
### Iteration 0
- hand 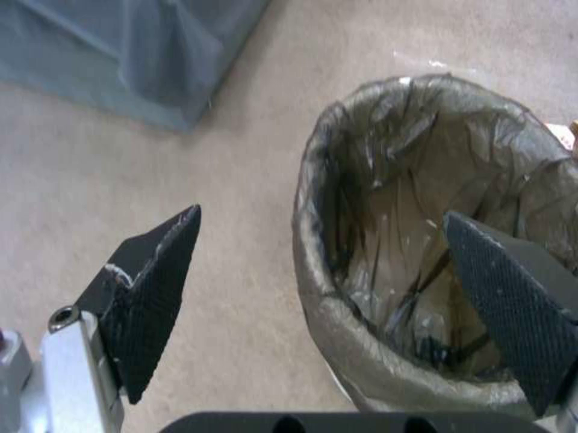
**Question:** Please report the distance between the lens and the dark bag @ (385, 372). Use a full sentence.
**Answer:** The dark bag @ (385, 372) appears at a camera distance of 18.7 cm.

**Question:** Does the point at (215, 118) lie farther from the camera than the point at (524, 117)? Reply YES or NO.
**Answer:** YES.

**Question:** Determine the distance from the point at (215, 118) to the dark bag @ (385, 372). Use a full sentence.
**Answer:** Measured in 3D, the distance from the point at (215, 118) to the dark bag @ (385, 372) is 61.1 cm.

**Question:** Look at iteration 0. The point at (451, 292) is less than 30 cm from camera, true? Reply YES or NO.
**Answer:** NO.

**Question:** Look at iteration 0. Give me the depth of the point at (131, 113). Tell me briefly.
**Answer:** The scene depth at the point at (131, 113) is 68.0 cm.


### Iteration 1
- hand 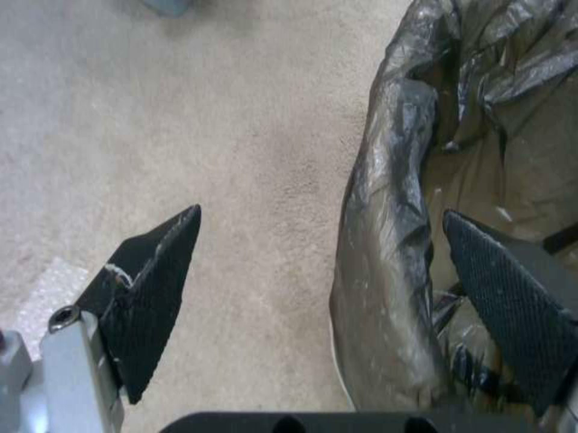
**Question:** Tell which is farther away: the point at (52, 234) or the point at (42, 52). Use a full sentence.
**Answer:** Comparing how far the point at (52, 234) and the point at (42, 52) are from the camera, the farther is the point at (42, 52).

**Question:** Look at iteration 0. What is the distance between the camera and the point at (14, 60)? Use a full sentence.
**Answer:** The picture puts the point at (14, 60) at a depth of 70.2 cm.

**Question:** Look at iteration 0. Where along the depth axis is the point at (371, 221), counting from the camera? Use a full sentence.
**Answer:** The distance from the camera to the point at (371, 221) is 43.3 cm.

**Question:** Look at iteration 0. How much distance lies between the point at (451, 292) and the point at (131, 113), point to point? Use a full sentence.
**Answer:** The point at (451, 292) and the point at (131, 113) are 70.4 cm apart.

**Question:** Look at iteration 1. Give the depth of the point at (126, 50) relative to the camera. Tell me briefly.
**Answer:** The point at (126, 50) is at a depth of 45.5 cm.

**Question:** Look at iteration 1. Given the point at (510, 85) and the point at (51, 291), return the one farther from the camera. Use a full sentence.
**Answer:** Between the point at (510, 85) and the point at (51, 291), the more distant from the lens is the point at (51, 291).

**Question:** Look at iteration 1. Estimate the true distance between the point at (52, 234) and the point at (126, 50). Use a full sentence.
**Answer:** The distance from the point at (52, 234) to the point at (126, 50) is 23.8 cm.

